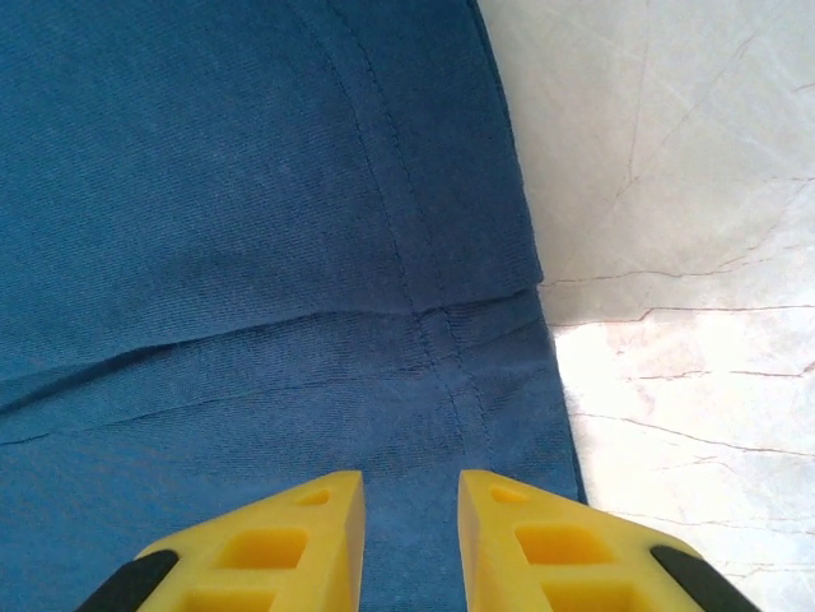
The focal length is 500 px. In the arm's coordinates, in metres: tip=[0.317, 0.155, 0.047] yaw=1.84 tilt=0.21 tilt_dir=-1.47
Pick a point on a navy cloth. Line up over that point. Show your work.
Navy cloth: at (270, 268)
Spot straight below the gripper: (435, 400)
Offset right in the picture ≈ -0.041 m
Offset up in the picture ≈ 0.030 m
Picture right, in the arm's axes = (cos(yaw), sin(yaw)) = (cos(1.84), sin(1.84)) = (-0.266, 0.964)
Picture up, in the arm's axes = (-sin(yaw), cos(yaw)) = (-0.964, -0.266)
Move = offset right * picture right + offset up * picture up = -0.041 * (-0.266, 0.964) + 0.030 * (-0.964, -0.266) = (-0.018, -0.048) m
Goal = tip + move = (0.317, 0.155) + (-0.018, -0.048) = (0.299, 0.107) m
Distance to move = sqrt((-0.018)^2 + (-0.048)^2) = 0.051 m
Already lined up (within 0.02 m)? 0.051 >= 0.02, so no
